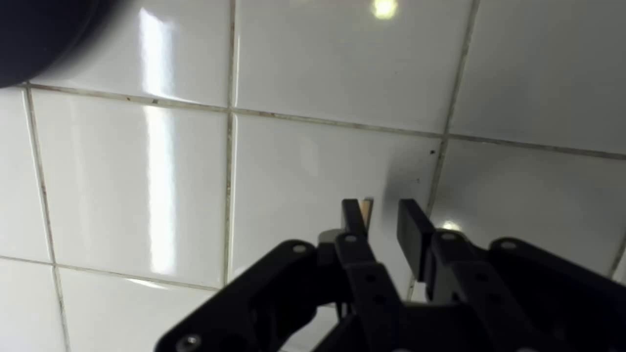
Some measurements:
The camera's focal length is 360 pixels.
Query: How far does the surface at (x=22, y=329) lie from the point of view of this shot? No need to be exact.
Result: Approx. 25 cm.
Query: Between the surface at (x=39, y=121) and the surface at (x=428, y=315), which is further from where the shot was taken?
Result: The surface at (x=39, y=121).
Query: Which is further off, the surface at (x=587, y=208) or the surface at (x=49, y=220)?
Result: The surface at (x=49, y=220).
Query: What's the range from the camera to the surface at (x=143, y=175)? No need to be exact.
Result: Approx. 20 cm.
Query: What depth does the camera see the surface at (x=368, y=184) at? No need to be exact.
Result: Approx. 19 cm.
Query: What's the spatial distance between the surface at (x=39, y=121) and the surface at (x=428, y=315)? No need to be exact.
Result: Approx. 22 cm.
